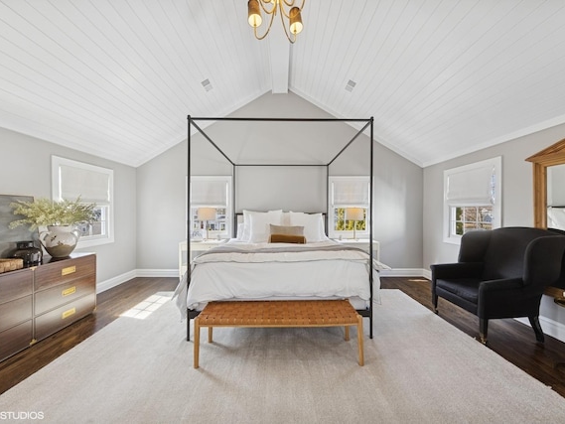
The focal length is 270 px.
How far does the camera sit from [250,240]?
4440 millimetres

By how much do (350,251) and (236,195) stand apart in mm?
2931

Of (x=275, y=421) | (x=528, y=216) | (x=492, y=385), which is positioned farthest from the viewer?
(x=528, y=216)

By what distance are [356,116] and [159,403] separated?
473cm

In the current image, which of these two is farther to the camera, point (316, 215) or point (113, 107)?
point (316, 215)

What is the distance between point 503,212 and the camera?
135 inches

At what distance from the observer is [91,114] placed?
336cm

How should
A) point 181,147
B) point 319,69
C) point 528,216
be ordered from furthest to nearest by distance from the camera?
point 181,147
point 319,69
point 528,216

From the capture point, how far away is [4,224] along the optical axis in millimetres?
2730

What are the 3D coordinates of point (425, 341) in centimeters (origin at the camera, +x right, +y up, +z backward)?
(138, -125, -263)

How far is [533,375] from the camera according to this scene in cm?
209

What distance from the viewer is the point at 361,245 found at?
184 inches

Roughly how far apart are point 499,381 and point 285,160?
4.18 m

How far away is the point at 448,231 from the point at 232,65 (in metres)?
4.32

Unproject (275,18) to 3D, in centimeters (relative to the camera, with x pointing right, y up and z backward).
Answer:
(-8, 222, -312)

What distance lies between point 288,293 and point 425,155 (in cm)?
381

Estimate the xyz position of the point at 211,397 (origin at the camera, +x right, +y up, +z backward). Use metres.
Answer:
(-0.48, -1.26, -1.84)

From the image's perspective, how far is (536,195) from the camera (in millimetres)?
2924

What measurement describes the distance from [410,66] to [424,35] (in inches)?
18.2

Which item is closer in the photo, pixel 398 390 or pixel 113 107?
pixel 398 390

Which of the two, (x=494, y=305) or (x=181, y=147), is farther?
(x=181, y=147)

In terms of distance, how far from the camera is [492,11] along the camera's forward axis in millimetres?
2136

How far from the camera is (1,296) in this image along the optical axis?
2.22 metres
